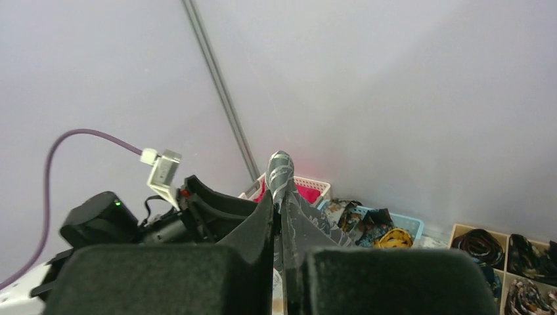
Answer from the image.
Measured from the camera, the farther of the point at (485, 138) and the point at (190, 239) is the point at (485, 138).
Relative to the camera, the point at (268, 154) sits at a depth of 42.5 inches.
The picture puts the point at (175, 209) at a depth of 14.8 inches.
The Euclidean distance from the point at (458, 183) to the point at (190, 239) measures 24.9 inches.
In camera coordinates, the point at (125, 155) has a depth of 31.6 inches.
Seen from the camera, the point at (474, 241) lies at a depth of 26.2 inches.
